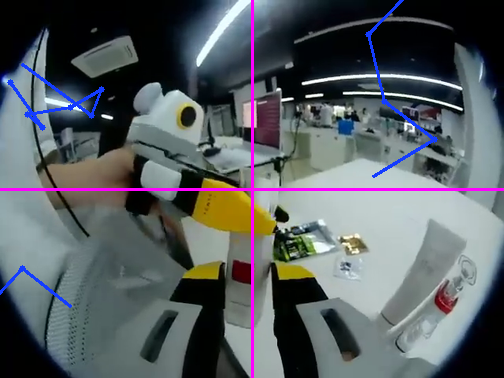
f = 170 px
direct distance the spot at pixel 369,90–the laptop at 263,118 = 5.250 m.
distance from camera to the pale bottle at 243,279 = 0.098 m.
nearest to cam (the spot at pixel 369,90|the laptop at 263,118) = The laptop at 263,118.
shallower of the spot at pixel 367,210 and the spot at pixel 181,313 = The spot at pixel 181,313.
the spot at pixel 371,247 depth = 0.298 m.
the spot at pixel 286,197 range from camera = 0.590 m.
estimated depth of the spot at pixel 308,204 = 0.520 m.
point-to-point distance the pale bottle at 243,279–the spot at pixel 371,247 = 0.361 m.
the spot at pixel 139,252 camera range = 0.201 m.
